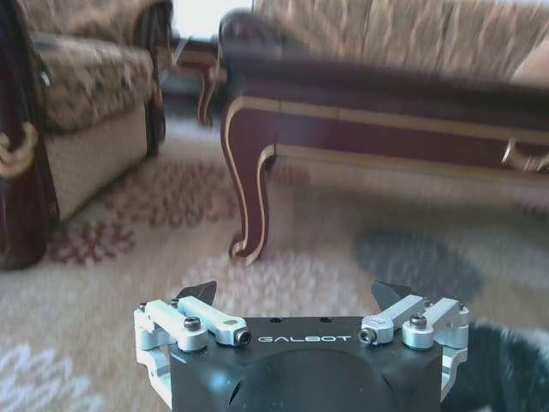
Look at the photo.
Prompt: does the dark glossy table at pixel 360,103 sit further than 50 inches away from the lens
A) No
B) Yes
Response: A

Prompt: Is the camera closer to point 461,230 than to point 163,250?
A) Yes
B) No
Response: B

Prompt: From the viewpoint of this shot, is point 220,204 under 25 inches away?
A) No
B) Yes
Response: A

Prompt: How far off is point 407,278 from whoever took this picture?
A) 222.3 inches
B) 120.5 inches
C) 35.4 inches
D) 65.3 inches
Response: C

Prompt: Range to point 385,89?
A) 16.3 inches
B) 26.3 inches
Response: B

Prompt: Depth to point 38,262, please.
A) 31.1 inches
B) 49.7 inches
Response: A

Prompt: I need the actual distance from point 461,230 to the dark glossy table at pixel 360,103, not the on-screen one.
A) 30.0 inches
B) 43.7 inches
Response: A

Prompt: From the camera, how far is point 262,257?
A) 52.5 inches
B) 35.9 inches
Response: B

